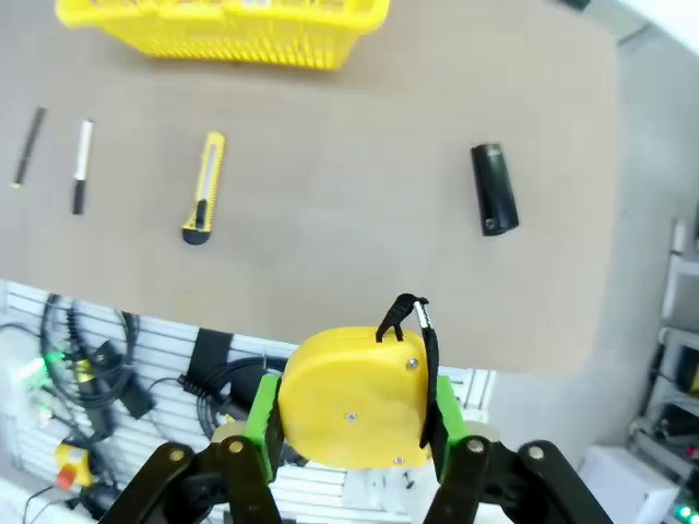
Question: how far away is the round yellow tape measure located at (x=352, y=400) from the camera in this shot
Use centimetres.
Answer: 12.5 cm

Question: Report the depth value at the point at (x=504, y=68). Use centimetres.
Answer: 48.6 cm

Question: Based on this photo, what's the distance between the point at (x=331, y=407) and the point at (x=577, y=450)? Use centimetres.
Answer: 203.2 cm

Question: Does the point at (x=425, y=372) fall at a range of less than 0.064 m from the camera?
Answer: no

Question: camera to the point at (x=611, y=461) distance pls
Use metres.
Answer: 1.410 m

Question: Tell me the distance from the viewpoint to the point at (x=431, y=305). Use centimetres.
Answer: 51.2 cm

